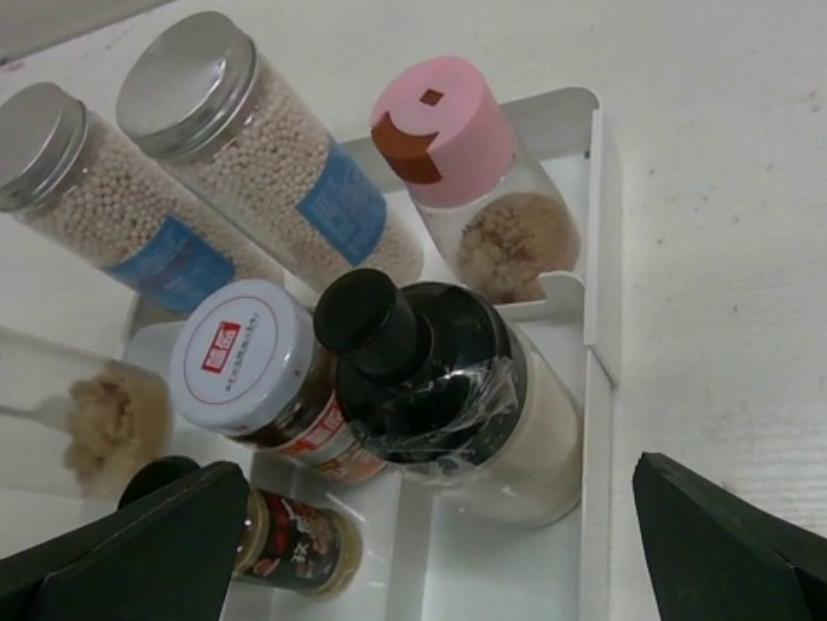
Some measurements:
### Does the pink-capped jar at column 494, row 212 fit in 0.1 m of space side to side? Answer in JSON.
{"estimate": true}

### Longest visible extent of the pink-capped jar at column 494, row 212 (meters)? A rough figure will do. Answer in JSON.
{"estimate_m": 0.10}

### Quick one: depth of the black cap at column 366, row 325 (meters)? A rough figure will do. Answer in JSON.
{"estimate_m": 0.17}

### Width across the black cap at column 366, row 325, please. Give it in meters. A rough figure will do. Answer in JSON.
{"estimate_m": 0.02}

### Figure out whether the white-lidded jar at column 205, row 104 or the pink-capped jar at column 494, row 212 is nearer the camera. Answer in JSON.
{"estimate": "white-lidded jar"}

### How long is the black cap at column 366, row 325 please (meters)? A rough figure will do. Answer in JSON.
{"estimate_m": 0.03}

